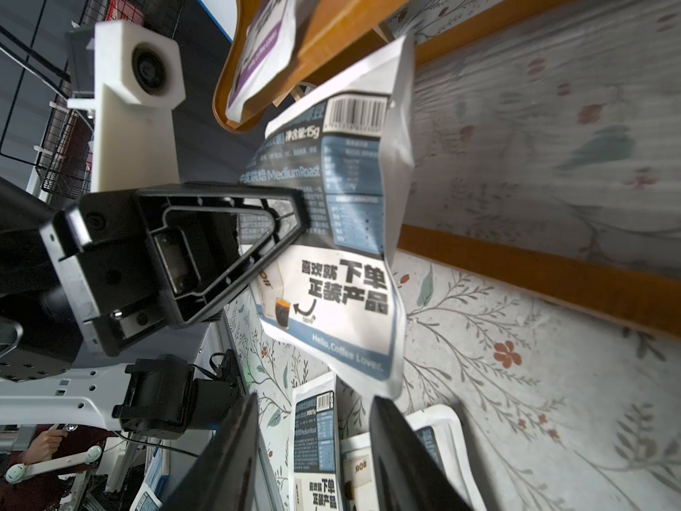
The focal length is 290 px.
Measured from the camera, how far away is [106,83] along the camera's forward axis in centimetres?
11.6

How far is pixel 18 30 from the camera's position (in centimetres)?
40.9

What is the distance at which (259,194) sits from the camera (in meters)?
0.108

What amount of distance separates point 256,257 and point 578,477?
0.547 ft

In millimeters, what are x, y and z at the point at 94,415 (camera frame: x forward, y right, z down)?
(304, -280, 169)

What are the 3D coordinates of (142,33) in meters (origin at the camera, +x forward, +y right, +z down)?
(0.119, -0.088, -0.092)

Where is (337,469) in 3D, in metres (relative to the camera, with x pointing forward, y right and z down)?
(0.223, -0.003, 0.154)

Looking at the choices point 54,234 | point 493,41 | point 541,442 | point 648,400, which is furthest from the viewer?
point 493,41

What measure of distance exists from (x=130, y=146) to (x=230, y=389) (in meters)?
0.378

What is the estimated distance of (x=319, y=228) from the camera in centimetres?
10.4

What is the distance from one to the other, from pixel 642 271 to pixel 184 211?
206 millimetres

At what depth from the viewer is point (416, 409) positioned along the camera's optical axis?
8.09 inches

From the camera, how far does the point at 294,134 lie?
0.105 m

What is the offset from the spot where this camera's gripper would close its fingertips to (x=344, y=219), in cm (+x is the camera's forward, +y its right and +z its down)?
(0.1, 0.8, -6.0)

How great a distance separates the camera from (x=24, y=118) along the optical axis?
0.440m

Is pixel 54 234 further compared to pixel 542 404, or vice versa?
pixel 542 404

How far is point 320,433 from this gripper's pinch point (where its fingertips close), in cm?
17.6

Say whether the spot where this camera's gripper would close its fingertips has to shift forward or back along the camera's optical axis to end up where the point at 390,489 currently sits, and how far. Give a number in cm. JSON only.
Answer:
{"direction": "back", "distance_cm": 2.0}

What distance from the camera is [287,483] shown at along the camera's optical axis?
0.286 metres

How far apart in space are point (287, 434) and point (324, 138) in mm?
308

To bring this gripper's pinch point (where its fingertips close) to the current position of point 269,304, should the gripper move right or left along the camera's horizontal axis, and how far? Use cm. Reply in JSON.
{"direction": "left", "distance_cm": 2.4}

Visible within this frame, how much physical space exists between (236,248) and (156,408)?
31.3 cm

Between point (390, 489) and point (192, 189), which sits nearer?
point (390, 489)

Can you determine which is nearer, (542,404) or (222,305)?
(222,305)

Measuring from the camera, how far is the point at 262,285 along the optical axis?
0.122 metres

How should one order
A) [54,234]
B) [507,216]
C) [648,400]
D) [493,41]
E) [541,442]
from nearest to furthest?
[54,234], [648,400], [541,442], [507,216], [493,41]
